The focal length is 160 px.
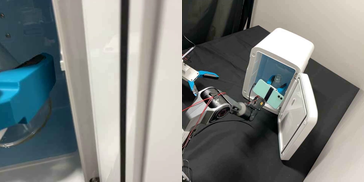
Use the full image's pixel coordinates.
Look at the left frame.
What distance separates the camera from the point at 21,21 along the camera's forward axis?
267 mm

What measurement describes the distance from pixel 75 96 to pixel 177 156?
6.8 cm

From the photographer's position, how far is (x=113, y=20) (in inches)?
2.73

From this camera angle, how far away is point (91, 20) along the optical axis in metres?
0.08

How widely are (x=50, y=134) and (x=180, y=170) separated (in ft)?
0.78

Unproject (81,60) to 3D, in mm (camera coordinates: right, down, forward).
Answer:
(-6, -19, 101)

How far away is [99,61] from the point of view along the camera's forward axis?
0.09 m

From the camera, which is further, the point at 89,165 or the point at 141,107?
the point at 89,165

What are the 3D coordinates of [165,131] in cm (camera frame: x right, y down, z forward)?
(3.2, 1.7, 7.2)

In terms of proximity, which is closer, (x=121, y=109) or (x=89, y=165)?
(x=121, y=109)

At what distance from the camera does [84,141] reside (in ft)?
0.44

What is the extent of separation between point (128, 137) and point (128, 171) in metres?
0.03

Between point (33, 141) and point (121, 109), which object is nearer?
point (121, 109)

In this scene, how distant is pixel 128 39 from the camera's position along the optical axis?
66mm

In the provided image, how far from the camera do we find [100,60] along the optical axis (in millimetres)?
86

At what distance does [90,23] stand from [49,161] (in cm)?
21.1

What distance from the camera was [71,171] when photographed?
0.720ft

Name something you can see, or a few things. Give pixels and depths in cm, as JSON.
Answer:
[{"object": "blue floor", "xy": [60, 140], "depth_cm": 26.6}]
